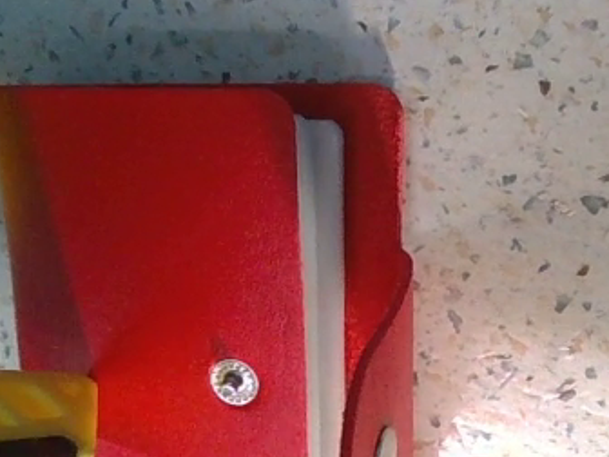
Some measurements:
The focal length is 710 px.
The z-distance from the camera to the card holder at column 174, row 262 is 5.2 inches.
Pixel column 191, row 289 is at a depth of 5.2 inches.
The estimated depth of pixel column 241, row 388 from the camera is 5.2 inches.
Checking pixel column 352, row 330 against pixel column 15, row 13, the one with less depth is pixel column 352, row 330.
